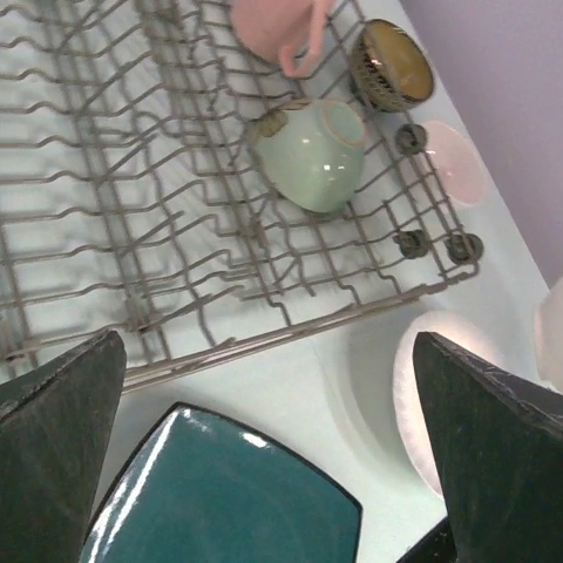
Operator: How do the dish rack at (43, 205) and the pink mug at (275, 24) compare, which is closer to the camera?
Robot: the dish rack
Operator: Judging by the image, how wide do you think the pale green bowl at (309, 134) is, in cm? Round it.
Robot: 10 centimeters
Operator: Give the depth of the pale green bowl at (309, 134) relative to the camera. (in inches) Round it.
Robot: 18 inches
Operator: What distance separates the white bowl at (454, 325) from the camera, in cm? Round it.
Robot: 50 centimeters
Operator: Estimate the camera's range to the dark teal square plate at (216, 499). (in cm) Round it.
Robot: 33 centimeters
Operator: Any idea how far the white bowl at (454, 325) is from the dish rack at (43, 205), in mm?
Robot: 383 millimeters
